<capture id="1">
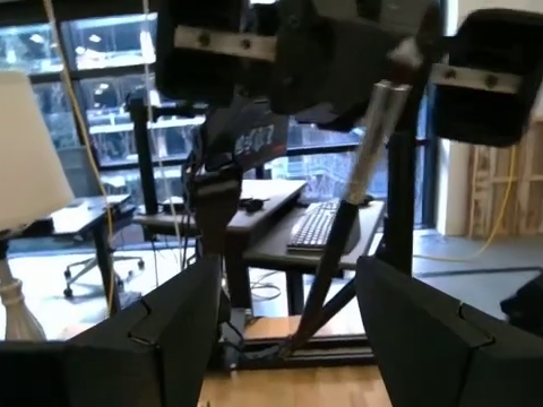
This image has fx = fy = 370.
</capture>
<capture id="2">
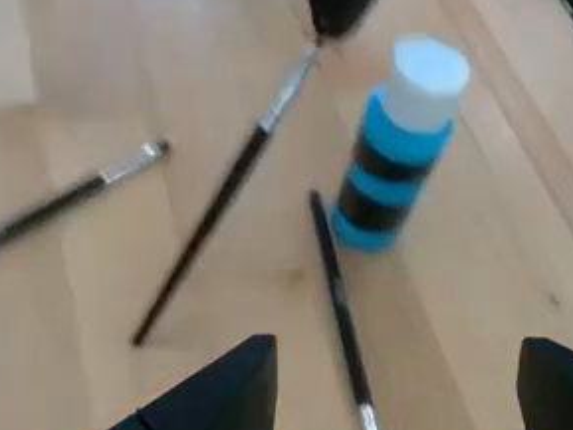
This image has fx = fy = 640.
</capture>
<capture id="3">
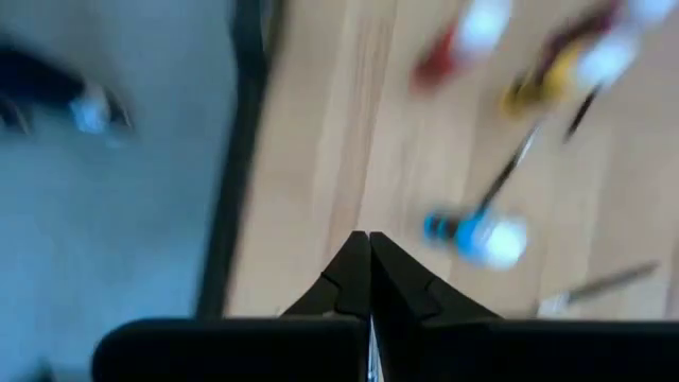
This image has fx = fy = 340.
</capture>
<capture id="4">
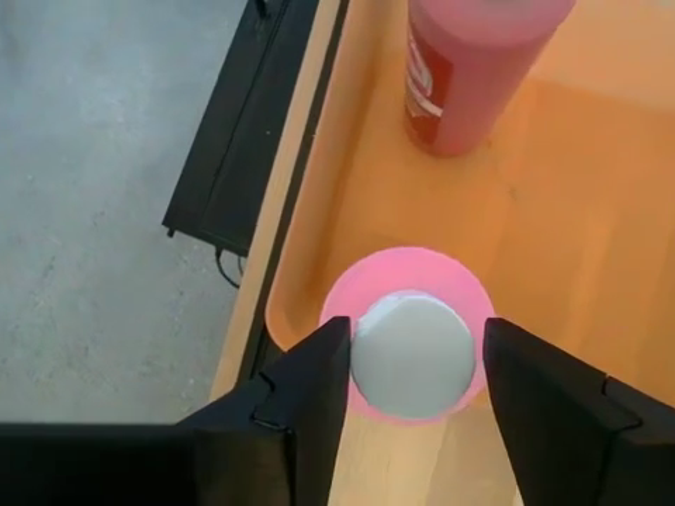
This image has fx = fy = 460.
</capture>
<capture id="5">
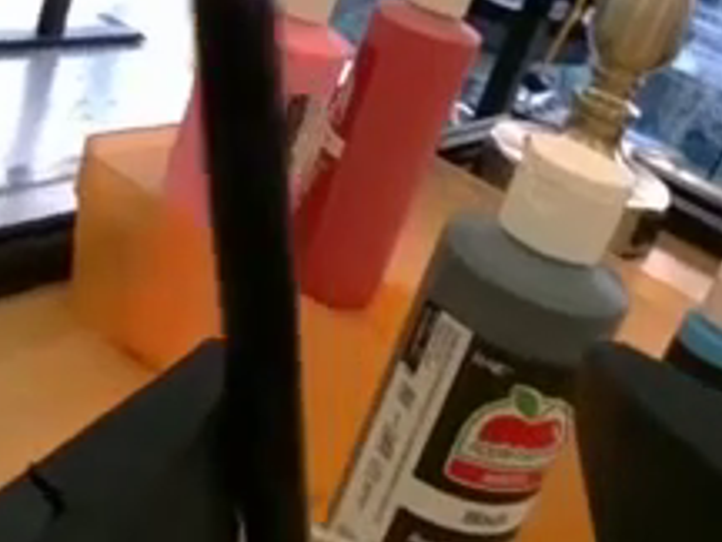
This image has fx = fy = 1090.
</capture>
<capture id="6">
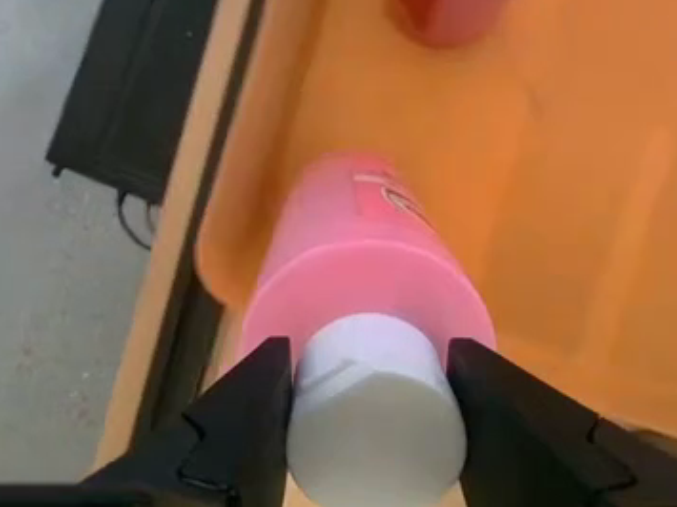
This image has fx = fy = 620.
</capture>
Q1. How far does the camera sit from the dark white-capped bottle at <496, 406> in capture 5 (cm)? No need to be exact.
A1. 27 centimeters

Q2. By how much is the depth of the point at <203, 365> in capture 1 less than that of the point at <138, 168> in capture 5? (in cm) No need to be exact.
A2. 32 centimeters

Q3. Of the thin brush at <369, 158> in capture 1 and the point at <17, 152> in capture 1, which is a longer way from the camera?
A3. the point at <17, 152> in capture 1

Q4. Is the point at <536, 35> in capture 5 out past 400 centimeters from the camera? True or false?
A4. false

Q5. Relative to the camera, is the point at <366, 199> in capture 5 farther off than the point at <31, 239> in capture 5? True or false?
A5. true

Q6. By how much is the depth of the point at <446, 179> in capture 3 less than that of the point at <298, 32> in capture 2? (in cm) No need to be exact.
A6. 5 centimeters

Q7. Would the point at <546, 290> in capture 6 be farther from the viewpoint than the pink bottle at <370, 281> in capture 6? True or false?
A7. true

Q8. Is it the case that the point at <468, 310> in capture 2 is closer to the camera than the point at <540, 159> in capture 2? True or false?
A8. true

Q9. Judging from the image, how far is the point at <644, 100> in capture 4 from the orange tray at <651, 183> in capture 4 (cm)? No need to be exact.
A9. 5 centimeters

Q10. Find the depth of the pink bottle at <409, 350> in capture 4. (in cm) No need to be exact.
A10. 9 centimeters

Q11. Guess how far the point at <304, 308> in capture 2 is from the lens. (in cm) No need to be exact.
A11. 27 centimeters

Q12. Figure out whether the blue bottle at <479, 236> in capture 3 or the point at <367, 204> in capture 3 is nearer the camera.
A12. the blue bottle at <479, 236> in capture 3

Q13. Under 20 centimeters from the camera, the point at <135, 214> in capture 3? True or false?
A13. false

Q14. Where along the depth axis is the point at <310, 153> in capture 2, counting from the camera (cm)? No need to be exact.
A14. 32 centimeters

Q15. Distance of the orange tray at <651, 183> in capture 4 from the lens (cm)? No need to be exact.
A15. 24 centimeters

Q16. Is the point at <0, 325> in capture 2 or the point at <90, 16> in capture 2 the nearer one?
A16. the point at <0, 325> in capture 2

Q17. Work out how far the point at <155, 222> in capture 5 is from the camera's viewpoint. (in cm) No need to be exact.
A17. 39 centimeters

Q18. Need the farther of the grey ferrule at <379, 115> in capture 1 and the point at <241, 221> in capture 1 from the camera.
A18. the point at <241, 221> in capture 1

